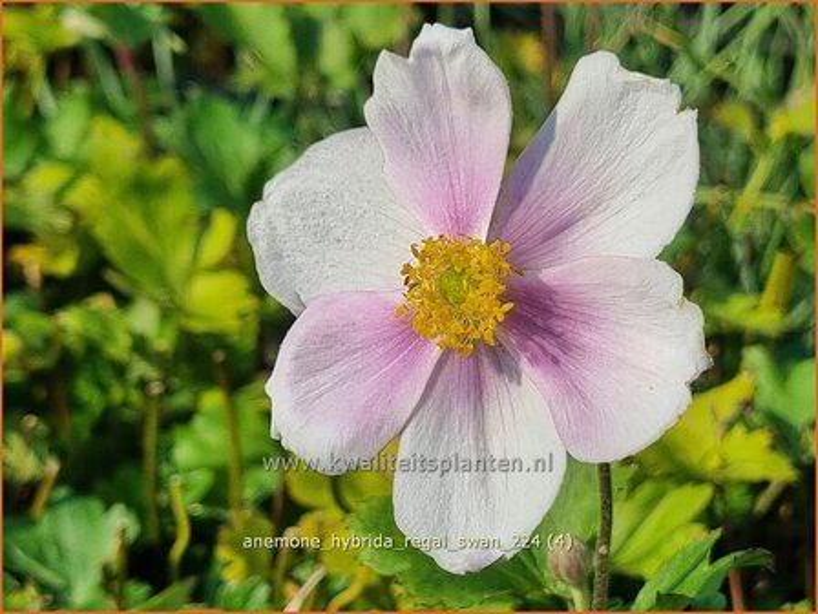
Between the pink-tinged petal @ [477, 435] and the yellow stamen ring @ [457, 291], how far is it? Answer in a sentence. -> The direct distance between the yellow stamen ring @ [457, 291] and the pink-tinged petal @ [477, 435] works out to 0.022 m.
Estimate the yellow stamen ring's real width, not how big it looks in the image. Answer in a sentence. -> In reality, the yellow stamen ring is 0.017 m wide.
Wider than 0.06 m? I mean the pink-tinged petal @ [477, 435]. -> Nope
Need the closer of the green leaf @ [718, 441] and the anemone flower to the camera. Answer in a sentence. -> From the camera's viewpoint, the closer of the green leaf @ [718, 441] and the anemone flower is the anemone flower.
I'm about to grab the anemone flower. How wide is it? Answer in a sentence. -> A grasp on the anemone flower requires a jaw opening of about 0.075 m.
